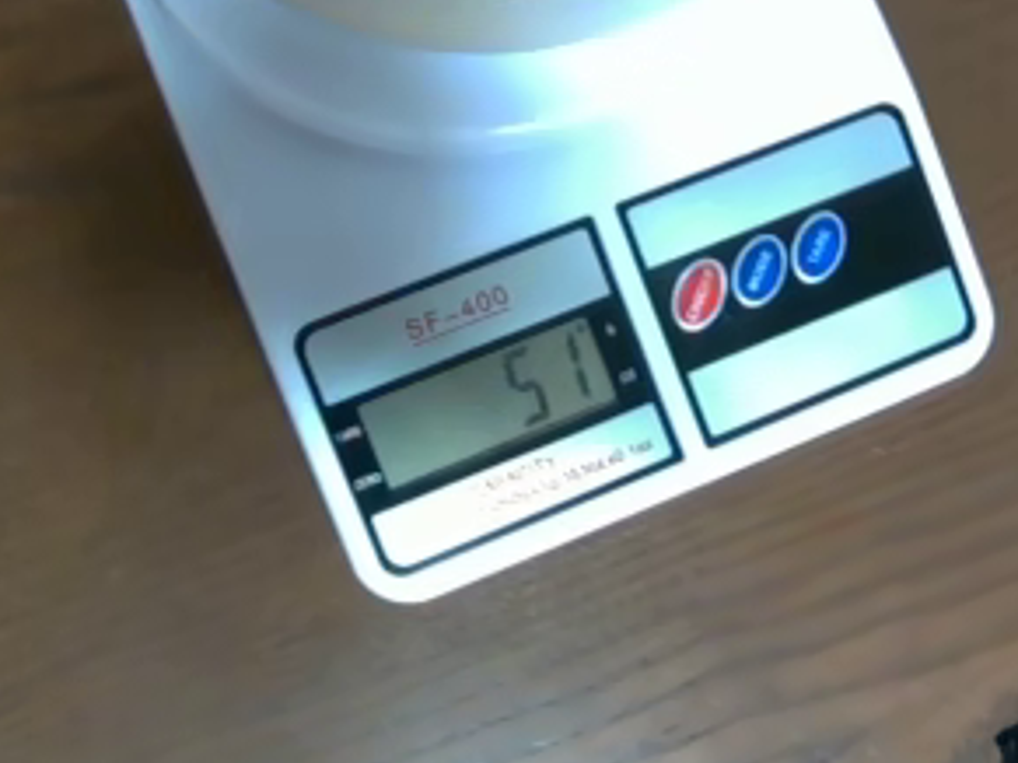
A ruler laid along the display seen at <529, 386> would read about 5.2 centimetres.
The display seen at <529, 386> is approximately 1.9 centimetres in width.
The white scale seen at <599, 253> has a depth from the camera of 24.3 centimetres.
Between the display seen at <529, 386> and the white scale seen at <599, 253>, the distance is 3.2 centimetres.
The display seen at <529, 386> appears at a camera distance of 24.1 centimetres.
